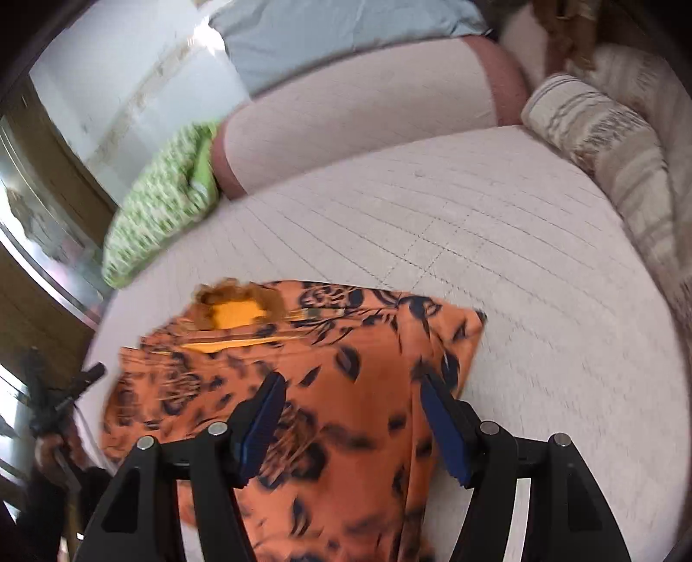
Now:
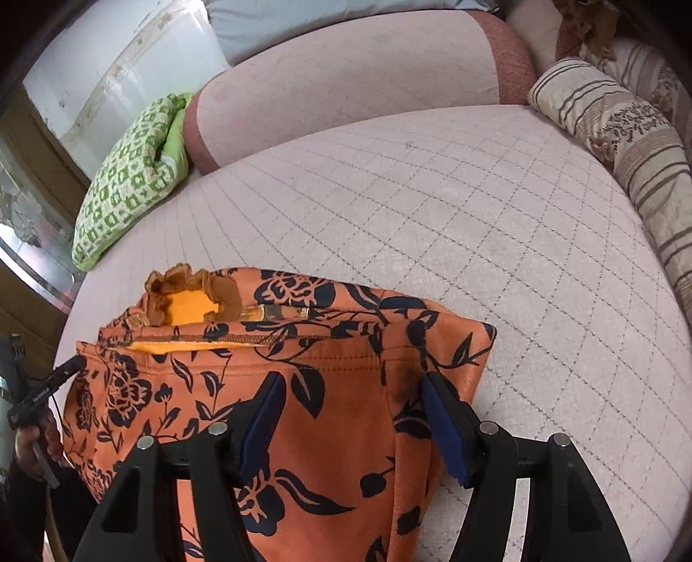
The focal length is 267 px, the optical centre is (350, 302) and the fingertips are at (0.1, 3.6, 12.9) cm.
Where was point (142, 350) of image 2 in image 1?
[195, 349]
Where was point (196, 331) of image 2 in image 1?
[246, 331]
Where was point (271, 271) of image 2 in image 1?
[310, 282]
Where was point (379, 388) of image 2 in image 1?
[398, 358]
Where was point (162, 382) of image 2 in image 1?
[214, 375]
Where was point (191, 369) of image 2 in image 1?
[244, 361]
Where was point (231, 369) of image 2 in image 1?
[283, 356]
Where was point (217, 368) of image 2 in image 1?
[269, 357]
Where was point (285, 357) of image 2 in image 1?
[327, 343]
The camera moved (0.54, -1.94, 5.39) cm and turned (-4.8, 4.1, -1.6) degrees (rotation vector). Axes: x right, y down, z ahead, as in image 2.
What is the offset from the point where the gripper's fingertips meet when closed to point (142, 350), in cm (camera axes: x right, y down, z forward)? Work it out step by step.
Same point in image 1: (195, 349)
Lens distortion: too large to triangulate
Depth ~ 16.9 cm
Right of the camera ~ -17.3 cm
Down from the camera ~ 4.0 cm
Offset = (right, down, depth) - fingertips = (-17.3, 4.0, 16.9) - (0.1, 3.6, 12.9) = (-17.4, 0.4, 4.0) cm
Between the fingers? no
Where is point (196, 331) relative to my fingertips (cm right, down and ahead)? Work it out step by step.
Same point in image 1: (246, 331)
Lens distortion: too large to triangulate
Depth ~ 16.4 cm
Right of the camera ~ -10.9 cm
Down from the camera ~ 2.0 cm
Offset = (right, down, depth) - fingertips = (-10.9, 2.0, 16.4) - (0.1, 3.6, 12.9) = (-11.0, -1.6, 3.5) cm
Between the fingers? no
